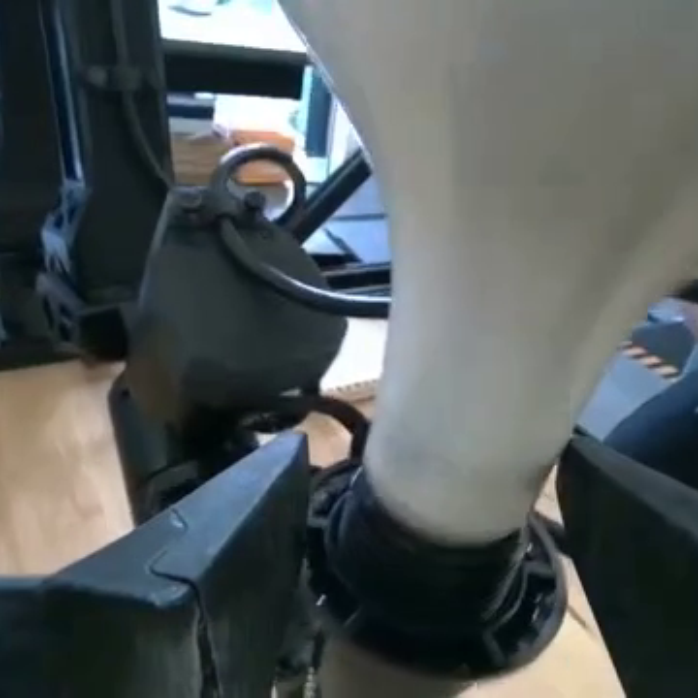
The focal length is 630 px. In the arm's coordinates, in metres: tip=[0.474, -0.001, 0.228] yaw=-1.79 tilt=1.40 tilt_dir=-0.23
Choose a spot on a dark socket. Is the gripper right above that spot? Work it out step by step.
Dark socket: at (433, 580)
Going straight down, the gripper lands: below the image
Gap right in the image ≈ 0.003 m
Gap up in the image ≈ -0.017 m (as if seen from straight overhead; perspective puts the point's pixel above the landing spot)
Image right, in the arm's axes = (cos(yaw), sin(yaw)) = (cos(-1.79), sin(-1.79)) = (-0.217, -0.976)
Image up, in the arm's axes = (-sin(yaw), cos(yaw)) = (0.976, -0.217)
Move = gap right * image right + gap up * image up = 0.003 * (-0.217, -0.976) + (-0.017) * (0.976, -0.217) = (-0.017, 0.001) m
Target = tip + move = (0.474, -0.001) + (-0.017, 0.001) = (0.457, 0.000) m
Length of the move = sqrt((-0.017)^2 + 0.001^2) = 0.017 m
Lined up (within 0.02 m)? 0.017 < 0.02, so yes
